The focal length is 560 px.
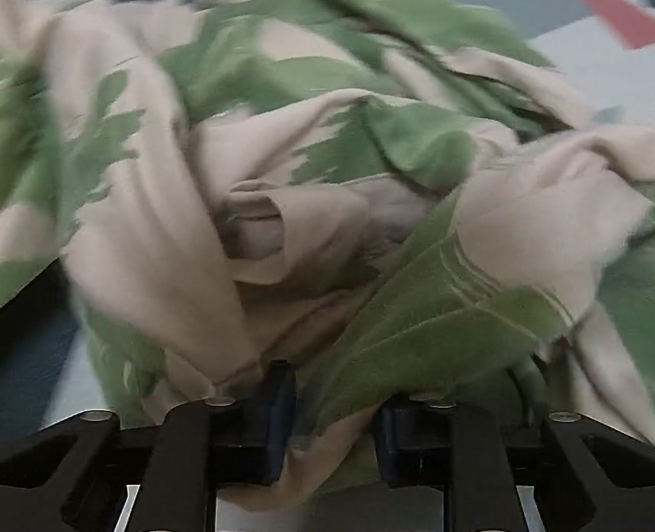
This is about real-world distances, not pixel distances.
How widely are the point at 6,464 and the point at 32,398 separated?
14.1 centimetres

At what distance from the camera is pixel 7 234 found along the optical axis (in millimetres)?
162

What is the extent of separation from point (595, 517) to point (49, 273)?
224mm

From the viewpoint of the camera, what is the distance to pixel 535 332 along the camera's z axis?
105 mm

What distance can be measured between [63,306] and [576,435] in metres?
0.20

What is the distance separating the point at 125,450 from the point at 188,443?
1.2 cm

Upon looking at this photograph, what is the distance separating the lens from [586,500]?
6.5 cm

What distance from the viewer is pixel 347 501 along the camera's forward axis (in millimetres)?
145

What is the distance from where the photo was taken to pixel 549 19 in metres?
0.30

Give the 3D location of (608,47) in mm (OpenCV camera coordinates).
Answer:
(164, -126, 288)

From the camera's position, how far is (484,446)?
0.08 metres

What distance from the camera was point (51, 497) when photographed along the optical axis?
0.209 feet

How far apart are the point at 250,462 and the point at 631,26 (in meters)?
0.34

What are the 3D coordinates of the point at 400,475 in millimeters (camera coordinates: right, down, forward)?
(13, 36, 94)

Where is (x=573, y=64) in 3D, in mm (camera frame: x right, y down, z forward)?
(135, -109, 280)

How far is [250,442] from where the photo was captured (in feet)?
0.30

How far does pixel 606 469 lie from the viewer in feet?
0.25
